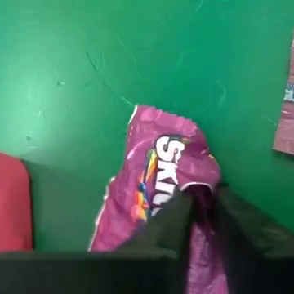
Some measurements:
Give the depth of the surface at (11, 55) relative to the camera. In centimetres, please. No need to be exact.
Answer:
19 centimetres
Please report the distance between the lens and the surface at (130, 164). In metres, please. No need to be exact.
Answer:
0.12 metres
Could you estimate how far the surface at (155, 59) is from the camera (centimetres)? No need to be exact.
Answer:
14 centimetres
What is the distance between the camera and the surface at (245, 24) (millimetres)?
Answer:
119 millimetres
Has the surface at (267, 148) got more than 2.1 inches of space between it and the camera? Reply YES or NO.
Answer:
YES
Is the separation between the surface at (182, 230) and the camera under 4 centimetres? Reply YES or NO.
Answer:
NO
